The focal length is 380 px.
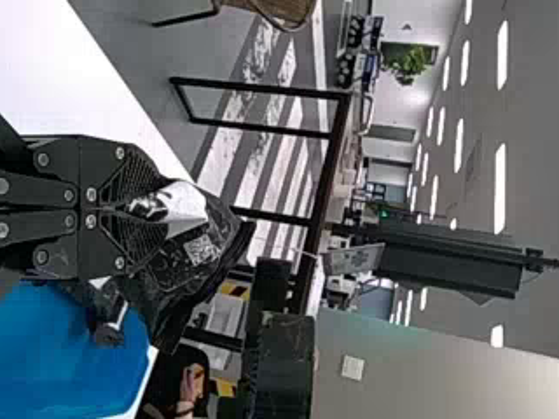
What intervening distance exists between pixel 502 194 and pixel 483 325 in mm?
1674

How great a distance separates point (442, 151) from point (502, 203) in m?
3.345

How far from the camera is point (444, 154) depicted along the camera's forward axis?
7719 millimetres

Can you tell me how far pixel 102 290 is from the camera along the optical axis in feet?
1.714

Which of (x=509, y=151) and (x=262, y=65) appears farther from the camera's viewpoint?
(x=509, y=151)

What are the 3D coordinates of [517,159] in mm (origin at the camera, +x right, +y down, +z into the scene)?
(2884, -603, 4496)

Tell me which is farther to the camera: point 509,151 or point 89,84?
point 509,151

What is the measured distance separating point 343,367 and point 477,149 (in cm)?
518.7

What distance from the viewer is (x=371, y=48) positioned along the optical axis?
7.733m

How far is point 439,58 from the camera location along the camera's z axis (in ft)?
26.885

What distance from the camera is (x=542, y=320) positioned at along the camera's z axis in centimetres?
325.5

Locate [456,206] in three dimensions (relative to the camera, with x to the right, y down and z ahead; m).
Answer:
(3.204, -0.047, 6.764)

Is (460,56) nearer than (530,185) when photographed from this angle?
No

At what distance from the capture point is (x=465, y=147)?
22.300 feet

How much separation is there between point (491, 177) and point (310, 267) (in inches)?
196.73

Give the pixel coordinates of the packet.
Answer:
[194,243]

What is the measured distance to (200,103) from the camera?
2366 millimetres

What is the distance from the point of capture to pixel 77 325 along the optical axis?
54.2 centimetres
